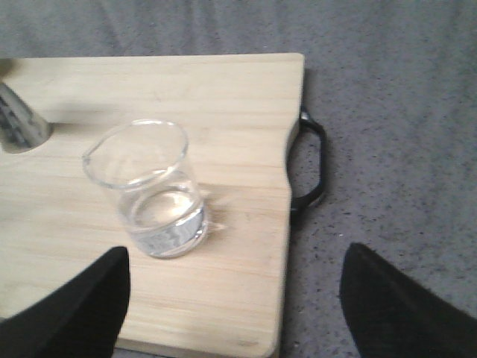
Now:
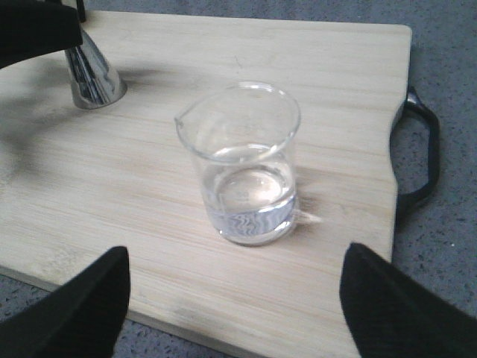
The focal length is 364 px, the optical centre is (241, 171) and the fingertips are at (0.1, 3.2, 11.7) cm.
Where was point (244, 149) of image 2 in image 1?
[148, 175]
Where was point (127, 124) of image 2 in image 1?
[54, 164]
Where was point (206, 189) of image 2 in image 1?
[121, 213]
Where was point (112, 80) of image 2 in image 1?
[38, 123]
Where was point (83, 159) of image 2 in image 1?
[12, 200]
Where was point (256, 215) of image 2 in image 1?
[170, 230]
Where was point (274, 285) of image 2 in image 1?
[189, 288]
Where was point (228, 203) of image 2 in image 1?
[144, 223]
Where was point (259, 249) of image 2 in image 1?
[177, 260]
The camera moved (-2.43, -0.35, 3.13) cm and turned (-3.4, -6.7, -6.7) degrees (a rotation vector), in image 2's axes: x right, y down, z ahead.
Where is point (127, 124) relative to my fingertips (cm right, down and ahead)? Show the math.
Same point in image 1: (54, 164)
Lens distortion: small, but there's too little parallax to triangulate reliably
Depth ≈ 25.1 cm
Right of the camera = (x - centre x) * depth / focal length = (127 - 241) * 25.1 / 364 = -7.9 cm
Down from the camera = (y - centre y) * depth / focal length = (124 - 171) * 25.1 / 364 = -3.2 cm
Offset = (right, down, depth) - fingertips = (-7.9, -3.2, 25.1) - (0.1, 3.2, 11.7) = (-8.0, -6.4, 13.4) cm
Between the fingers? no
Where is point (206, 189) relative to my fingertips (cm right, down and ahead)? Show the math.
Same point in image 1: (121, 213)
Lens distortion: small
Without the rotation = (121, 213) rotated by (3.4, 6.7, 6.7) degrees = (164, 179)
Disparity in x = 164 - 206 = -42 px
Pixels from centre = 164 - 241 = -77 px
Depth = (focal length * move right - pixels from centre * move ahead) / disparity = (364 * (-2.43) - (-77) * 3.13) / (-42) = (-884.52 - (-241.01)) / (-42) = -643.51 / (-42) = 15.3 cm
Right of the camera = (x - centre x) * depth / focal length = (206 - 241) * 15.3 / 364 = -1.5 cm
Down from the camera = (y - centre y) * depth / focal length = (189 - 171) * 15.3 / 364 = 0.8 cm
Offset = (right, down, depth) - fingertips = (-1.5, 0.8, 15.3) - (0.1, 3.2, 11.7) = (-1.6, -2.4, 3.6) cm
Between the fingers? no
